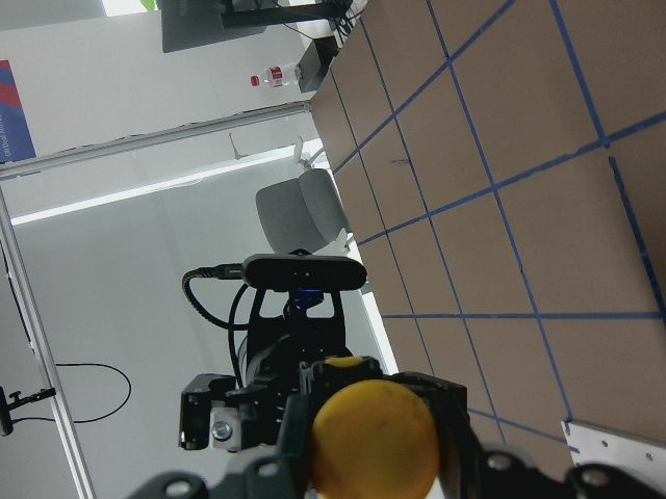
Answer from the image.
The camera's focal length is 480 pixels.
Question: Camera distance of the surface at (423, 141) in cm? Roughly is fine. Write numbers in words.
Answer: one hundred two centimetres

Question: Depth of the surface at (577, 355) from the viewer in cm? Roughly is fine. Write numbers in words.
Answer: seventy-nine centimetres

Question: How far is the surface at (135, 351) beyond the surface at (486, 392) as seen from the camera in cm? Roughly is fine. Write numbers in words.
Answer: one hundred thirty-five centimetres

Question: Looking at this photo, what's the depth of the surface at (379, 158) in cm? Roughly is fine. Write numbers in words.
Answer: one hundred twenty-three centimetres

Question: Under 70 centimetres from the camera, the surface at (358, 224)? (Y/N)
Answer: N

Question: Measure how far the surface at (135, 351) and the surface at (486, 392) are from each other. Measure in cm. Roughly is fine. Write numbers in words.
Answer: one hundred ninety-one centimetres

